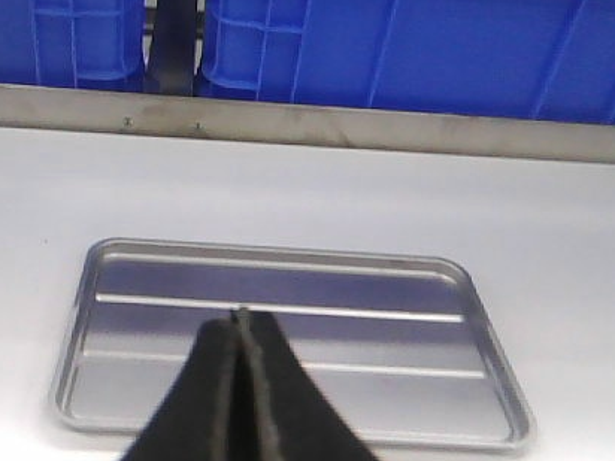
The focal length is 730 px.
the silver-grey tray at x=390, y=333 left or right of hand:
Right.
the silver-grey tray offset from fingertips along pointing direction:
26.2 cm.
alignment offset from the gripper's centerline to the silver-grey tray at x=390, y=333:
8.9 cm to the right, 16.2 cm down.
